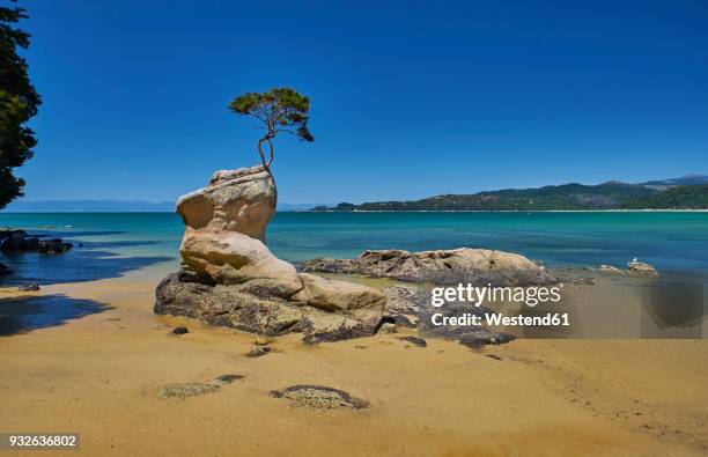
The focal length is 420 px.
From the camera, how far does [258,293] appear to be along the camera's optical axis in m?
12.8

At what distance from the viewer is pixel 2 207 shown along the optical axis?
32.5 m

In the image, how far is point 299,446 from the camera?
5.70 m

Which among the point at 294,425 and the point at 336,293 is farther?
the point at 336,293

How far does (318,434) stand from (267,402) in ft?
4.34

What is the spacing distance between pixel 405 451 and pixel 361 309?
6.41 m

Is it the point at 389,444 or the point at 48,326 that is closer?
the point at 389,444

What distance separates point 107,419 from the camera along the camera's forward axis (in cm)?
617

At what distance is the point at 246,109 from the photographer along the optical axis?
49.5 feet

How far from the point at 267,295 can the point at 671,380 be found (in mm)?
10081

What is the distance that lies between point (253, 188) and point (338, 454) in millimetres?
10584

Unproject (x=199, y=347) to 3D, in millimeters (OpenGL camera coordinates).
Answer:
(-3712, -2864, -10117)

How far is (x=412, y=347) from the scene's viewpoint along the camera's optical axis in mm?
10477

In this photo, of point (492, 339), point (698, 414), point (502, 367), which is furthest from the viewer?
point (492, 339)

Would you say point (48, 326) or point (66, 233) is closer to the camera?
point (48, 326)

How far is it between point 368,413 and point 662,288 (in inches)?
745

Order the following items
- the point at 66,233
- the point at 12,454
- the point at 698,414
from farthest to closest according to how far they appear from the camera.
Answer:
the point at 66,233, the point at 698,414, the point at 12,454

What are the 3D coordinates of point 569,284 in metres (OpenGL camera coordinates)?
(10.67, -2.75, -20.83)

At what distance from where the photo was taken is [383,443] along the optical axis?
583 cm

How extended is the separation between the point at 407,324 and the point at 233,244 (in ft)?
20.0

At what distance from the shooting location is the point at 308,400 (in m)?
6.89

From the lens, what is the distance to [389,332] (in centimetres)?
1173

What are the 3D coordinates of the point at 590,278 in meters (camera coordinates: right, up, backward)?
(12.49, -2.63, -22.22)
